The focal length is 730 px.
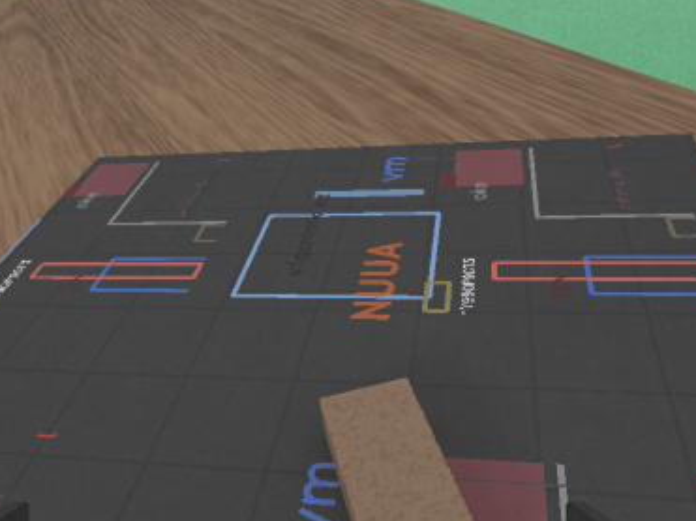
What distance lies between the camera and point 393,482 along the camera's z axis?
0.25 metres

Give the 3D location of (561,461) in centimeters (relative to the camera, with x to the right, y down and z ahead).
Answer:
(8.0, 7.6, 27.5)

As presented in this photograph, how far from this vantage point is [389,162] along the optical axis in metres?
0.50

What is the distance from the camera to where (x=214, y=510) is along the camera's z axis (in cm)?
27.1

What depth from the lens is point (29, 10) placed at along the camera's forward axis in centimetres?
103.7

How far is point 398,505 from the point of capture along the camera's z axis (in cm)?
23.9

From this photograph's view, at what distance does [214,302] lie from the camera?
38.5 centimetres

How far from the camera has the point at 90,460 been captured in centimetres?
29.9

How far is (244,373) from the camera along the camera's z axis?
335mm

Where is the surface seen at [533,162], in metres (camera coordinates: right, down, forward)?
(0.119, -0.063, 0.477)
